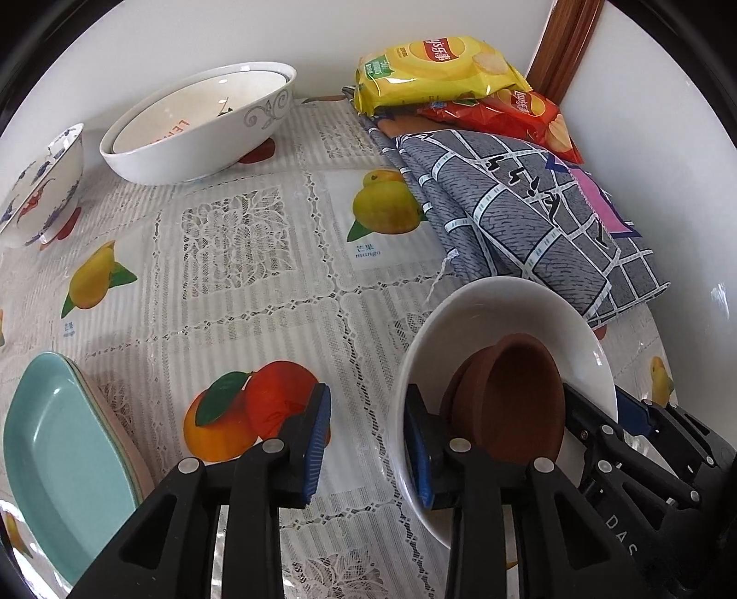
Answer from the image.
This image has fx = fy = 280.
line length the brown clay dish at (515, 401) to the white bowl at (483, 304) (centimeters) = 5.0
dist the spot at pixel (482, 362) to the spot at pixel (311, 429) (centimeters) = 6.6
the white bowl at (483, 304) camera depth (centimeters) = 11.6
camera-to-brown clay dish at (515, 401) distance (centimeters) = 11.9
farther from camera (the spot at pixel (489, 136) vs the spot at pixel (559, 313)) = spot at pixel (489, 136)
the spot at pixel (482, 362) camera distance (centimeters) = 9.9
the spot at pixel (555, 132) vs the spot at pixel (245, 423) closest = spot at pixel (245, 423)
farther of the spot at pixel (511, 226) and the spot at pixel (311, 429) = spot at pixel (511, 226)
